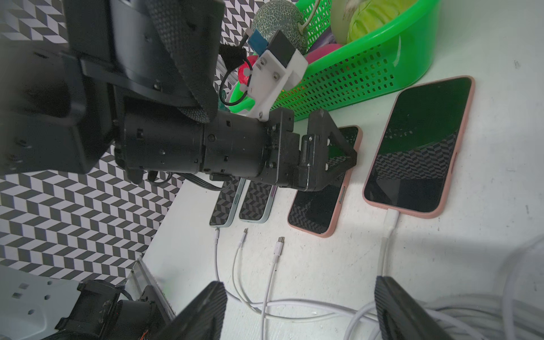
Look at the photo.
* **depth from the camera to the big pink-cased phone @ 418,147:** 19.0 cm
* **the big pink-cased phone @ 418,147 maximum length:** 14.7 cm
